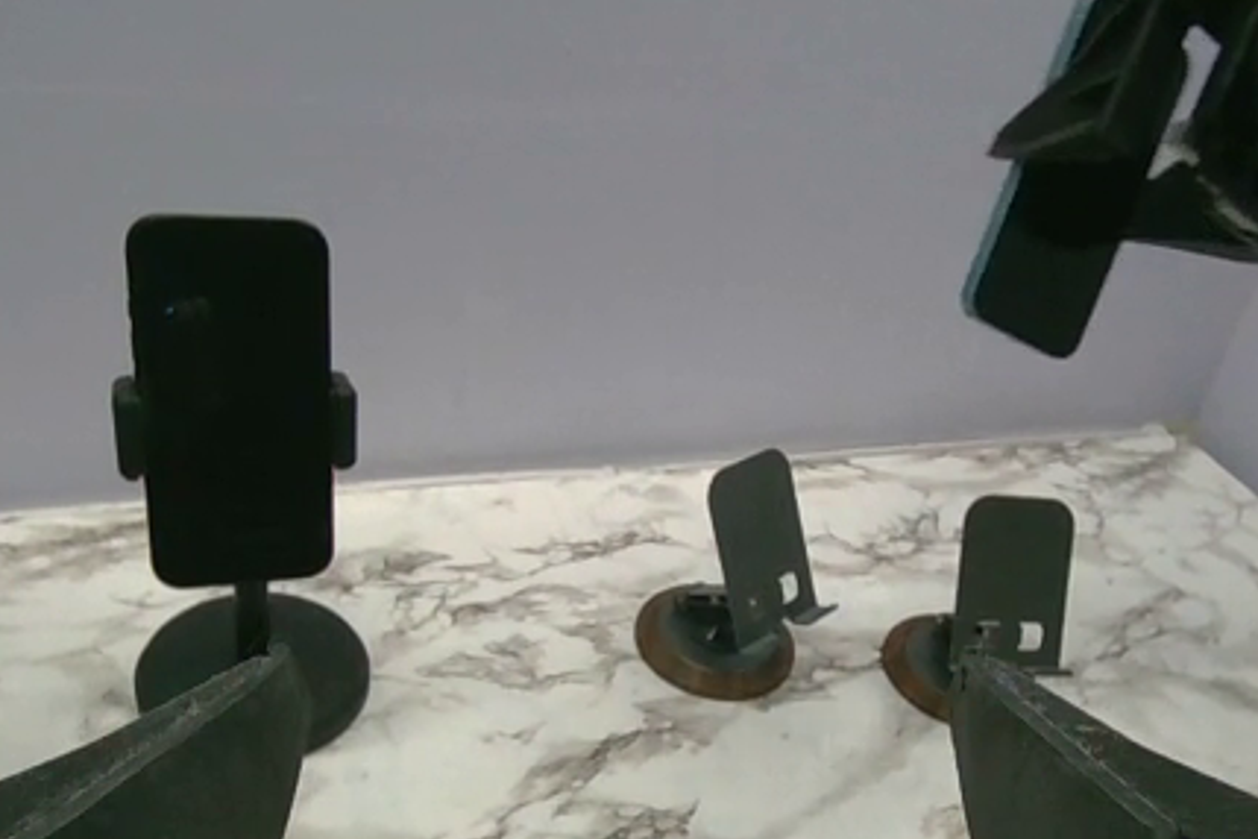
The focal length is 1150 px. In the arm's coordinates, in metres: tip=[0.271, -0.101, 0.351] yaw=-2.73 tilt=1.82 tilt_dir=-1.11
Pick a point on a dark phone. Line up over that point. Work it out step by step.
Dark phone: pixel (230, 400)
Spot straight below the gripper: below the image
Gap right in the image ≈ -0.142 m
Gap up in the image ≈ 0.276 m
Image right, in the arm's axes = (cos(yaw), sin(yaw)) = (cos(-2.73), sin(-2.73)) = (-0.916, -0.400)
Image up, in the arm's axes = (-sin(yaw), cos(yaw)) = (0.400, -0.916)
Move = gap right × image right + gap up × image up = -0.142 × (-0.916, -0.400) + 0.276 × (0.400, -0.916) = (0.240, -0.196) m
Goal = tip + move = (0.271, -0.101) + (0.240, -0.196) = (0.511, -0.297) m
Distance to move = √(0.240² + (-0.196)²) = 0.310 m
Lined up before the move (within 0.02 m)? 0.310 ≥ 0.02, so no
